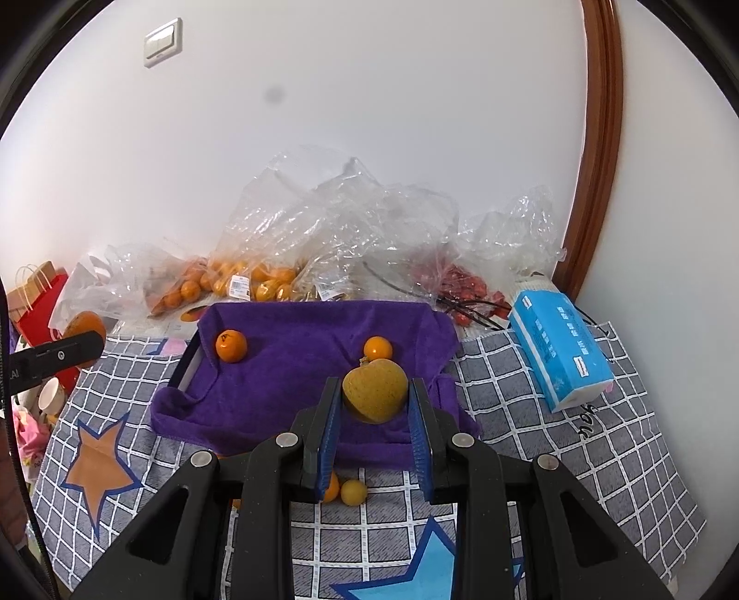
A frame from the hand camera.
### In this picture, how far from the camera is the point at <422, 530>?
I'd say 0.196 meters.

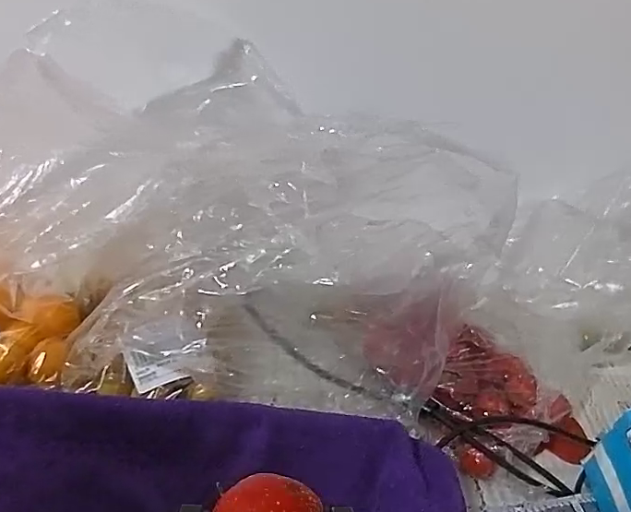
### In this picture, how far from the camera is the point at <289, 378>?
I'd say 0.325 meters.

